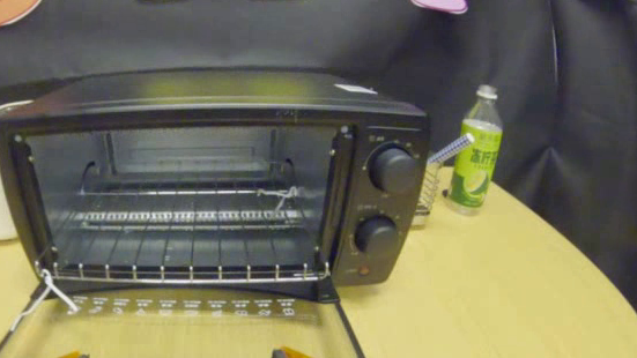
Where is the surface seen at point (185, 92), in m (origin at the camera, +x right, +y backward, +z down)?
(-0.104, -0.283, -0.083)

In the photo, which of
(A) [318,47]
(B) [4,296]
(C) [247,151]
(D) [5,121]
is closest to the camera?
(D) [5,121]

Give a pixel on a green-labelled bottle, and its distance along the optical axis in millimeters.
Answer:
(478, 150), 489 millimeters

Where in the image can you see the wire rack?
(186, 235)

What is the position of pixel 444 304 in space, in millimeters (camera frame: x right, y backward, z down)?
(139, -346, 136)

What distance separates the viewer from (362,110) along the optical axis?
26.2 cm

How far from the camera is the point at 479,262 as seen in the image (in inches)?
16.99

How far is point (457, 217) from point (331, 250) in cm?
30.4

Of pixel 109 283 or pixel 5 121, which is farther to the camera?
pixel 109 283

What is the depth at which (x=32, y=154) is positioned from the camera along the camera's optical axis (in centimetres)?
22.4

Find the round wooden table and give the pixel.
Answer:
(510, 333)

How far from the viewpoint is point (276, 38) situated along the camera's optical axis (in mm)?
675

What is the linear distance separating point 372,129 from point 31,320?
332mm

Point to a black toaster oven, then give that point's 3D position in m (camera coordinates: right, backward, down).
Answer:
(221, 177), at (-0.127, -0.478, -0.003)

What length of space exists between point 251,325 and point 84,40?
65.5cm

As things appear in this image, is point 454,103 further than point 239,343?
Yes

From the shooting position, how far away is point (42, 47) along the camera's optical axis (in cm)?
54.0

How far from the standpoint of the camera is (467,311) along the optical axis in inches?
13.33

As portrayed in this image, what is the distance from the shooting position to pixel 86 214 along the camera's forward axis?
0.336 meters

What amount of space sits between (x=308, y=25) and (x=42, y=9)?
0.534 metres

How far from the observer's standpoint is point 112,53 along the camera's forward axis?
23.35 inches
